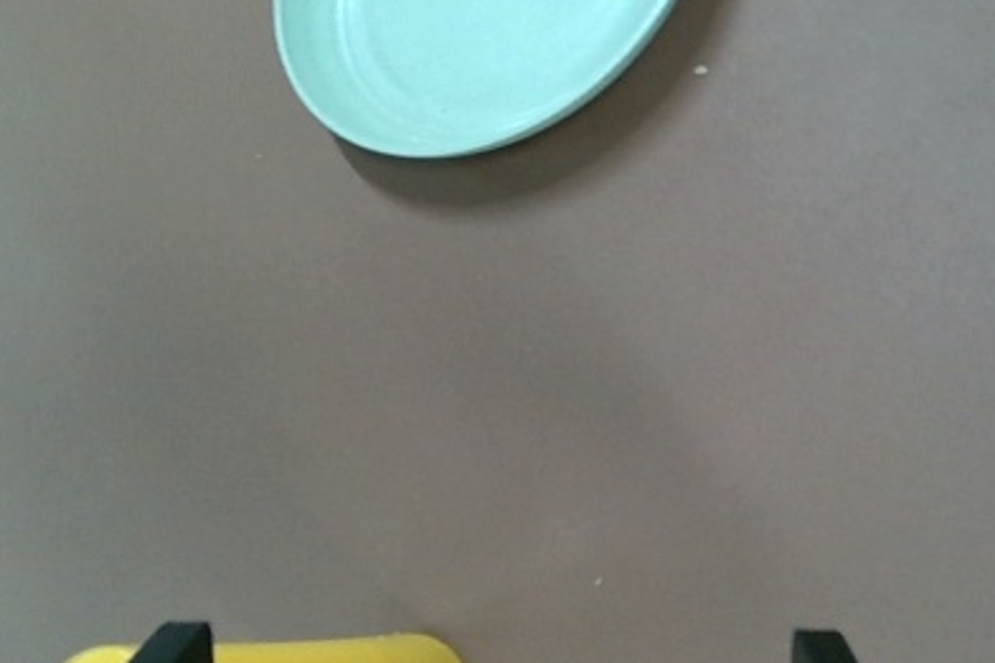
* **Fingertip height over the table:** 15.5 centimetres
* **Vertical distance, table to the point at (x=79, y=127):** 0.0 centimetres
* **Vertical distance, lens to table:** 30.8 centimetres
